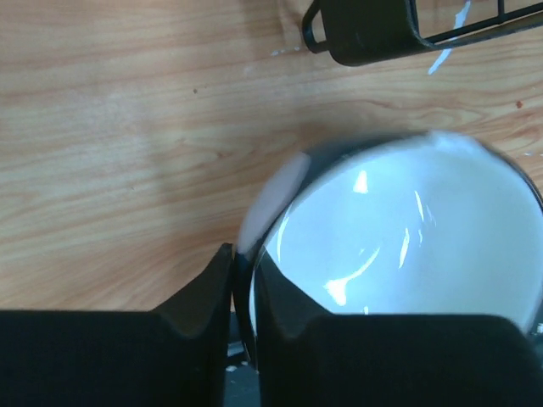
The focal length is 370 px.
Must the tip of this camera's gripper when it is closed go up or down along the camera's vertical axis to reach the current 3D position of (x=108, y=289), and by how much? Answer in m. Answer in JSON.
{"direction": "down", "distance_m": 0.021}

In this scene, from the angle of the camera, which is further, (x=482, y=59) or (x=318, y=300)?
(x=482, y=59)

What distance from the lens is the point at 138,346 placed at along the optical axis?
0.103 feet

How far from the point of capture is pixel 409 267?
15.6 centimetres

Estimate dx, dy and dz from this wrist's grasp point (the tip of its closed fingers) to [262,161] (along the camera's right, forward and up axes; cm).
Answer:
(0.8, 2.0, 3.9)

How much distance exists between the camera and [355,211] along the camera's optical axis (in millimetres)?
146

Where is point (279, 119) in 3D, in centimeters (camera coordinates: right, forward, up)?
(0.3, 16.5, 3.7)

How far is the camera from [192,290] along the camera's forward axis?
0.094 m

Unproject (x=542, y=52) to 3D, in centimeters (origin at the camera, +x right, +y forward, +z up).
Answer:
(13.1, 18.6, 7.3)

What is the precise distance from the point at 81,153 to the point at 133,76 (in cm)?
3.9

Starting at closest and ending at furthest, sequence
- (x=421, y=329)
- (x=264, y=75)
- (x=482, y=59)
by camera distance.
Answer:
(x=421, y=329)
(x=264, y=75)
(x=482, y=59)

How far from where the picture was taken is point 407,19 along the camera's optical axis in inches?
3.53

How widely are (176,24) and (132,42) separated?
19 mm

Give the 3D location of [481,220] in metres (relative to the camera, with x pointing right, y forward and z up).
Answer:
(0.075, 0.135, -0.006)

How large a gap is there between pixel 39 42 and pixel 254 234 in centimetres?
11.2

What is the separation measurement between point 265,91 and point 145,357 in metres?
0.143

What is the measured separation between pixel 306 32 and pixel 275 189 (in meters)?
0.074

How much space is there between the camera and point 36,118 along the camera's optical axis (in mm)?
140

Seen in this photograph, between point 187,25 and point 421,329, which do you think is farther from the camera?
point 187,25

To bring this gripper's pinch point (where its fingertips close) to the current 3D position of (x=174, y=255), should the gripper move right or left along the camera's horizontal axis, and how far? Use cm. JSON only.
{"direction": "left", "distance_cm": 3.4}

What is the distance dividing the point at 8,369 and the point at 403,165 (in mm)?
129

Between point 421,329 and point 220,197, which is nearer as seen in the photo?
point 421,329

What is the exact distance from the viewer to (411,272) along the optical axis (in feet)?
0.513

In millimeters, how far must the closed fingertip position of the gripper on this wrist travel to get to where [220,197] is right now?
32

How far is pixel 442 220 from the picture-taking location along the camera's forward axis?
0.472 ft

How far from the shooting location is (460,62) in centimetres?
17.7

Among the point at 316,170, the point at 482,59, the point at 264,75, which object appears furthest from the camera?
the point at 482,59
